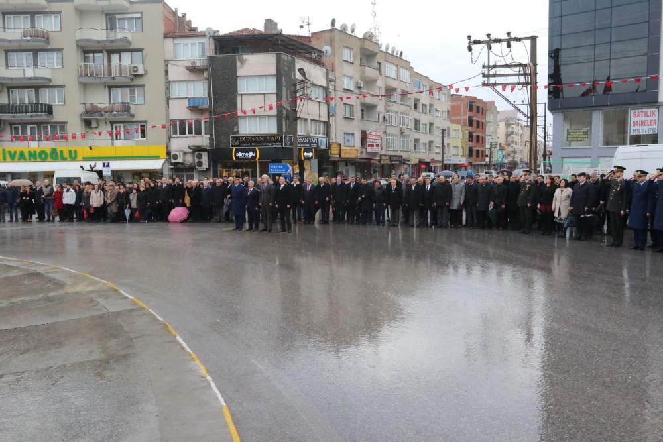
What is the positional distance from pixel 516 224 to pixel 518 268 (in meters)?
7.21

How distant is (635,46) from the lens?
30.8 m

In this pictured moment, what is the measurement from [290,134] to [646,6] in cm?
2515

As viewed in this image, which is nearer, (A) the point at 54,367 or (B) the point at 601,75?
(A) the point at 54,367

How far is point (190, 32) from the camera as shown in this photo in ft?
142

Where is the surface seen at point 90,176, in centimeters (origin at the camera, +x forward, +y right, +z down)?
(3541, -1571, -289)

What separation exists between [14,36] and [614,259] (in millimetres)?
45932

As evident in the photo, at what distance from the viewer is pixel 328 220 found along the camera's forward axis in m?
20.7

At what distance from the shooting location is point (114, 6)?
42.6 metres

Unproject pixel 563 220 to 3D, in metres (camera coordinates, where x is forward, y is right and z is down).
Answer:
(15.43, 6.60, -0.02)

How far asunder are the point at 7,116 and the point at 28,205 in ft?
74.3

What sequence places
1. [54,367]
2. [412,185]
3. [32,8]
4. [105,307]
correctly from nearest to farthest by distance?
1. [54,367]
2. [105,307]
3. [412,185]
4. [32,8]

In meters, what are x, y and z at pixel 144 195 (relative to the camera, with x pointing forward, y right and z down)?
(22.41, -7.72, -1.04)

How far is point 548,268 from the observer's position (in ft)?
34.7

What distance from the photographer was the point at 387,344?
20.2 ft

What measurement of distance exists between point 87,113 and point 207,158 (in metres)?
9.92

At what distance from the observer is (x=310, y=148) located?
4531 cm

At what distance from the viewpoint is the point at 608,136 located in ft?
108

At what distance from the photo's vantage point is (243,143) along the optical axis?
4244cm

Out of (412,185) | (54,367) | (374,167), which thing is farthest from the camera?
(374,167)

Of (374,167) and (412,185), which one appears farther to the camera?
(374,167)

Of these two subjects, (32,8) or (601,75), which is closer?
(601,75)

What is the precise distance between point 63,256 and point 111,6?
35831 millimetres
